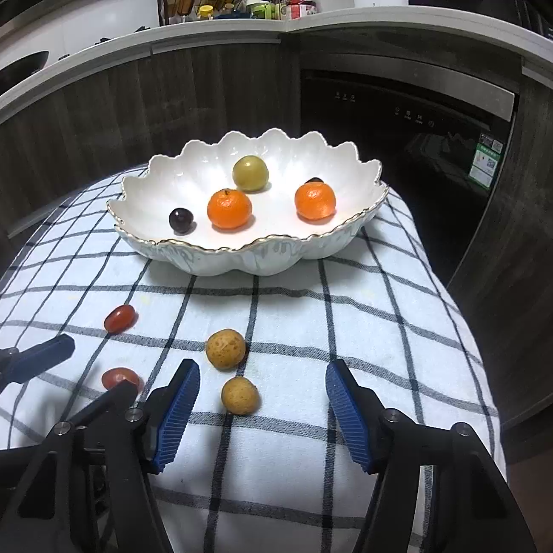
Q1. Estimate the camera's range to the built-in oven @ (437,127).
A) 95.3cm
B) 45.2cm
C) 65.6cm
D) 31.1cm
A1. D)

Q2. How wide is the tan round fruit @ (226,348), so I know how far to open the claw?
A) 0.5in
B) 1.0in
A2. B)

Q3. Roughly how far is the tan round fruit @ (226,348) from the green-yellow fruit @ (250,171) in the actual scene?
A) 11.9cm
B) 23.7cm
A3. B)

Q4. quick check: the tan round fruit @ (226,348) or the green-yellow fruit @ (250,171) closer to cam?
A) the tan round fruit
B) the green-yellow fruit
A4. A)

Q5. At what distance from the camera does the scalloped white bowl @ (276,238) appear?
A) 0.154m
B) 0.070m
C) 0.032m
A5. A)

